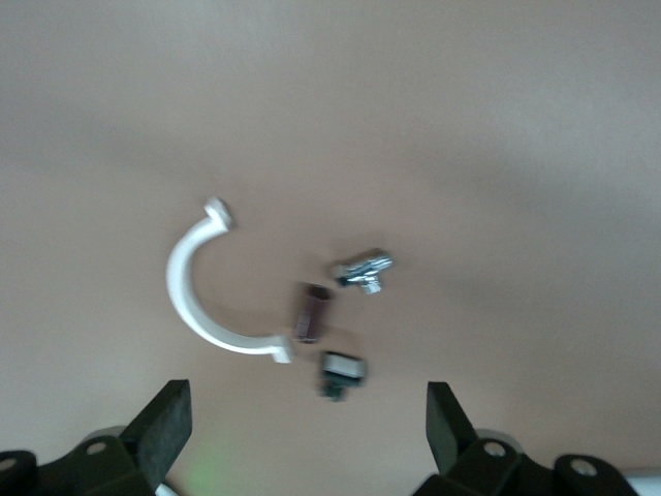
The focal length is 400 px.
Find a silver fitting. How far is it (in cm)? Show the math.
Location: (362, 269)
Endpoints: (339, 285), (391, 264)
Size in pixels = sqrt((391 - 339)^2 + (285 - 264)^2) = 56 px
Actual size: about 5.9 cm
Depth = focal length * actual size / size in pixels = 400 * 5.9 / 56 = 42.1 cm
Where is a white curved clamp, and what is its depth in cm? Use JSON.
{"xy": [217, 224], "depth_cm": 40.3}
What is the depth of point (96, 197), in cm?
41.5
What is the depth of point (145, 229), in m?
0.427
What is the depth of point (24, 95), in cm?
37.7
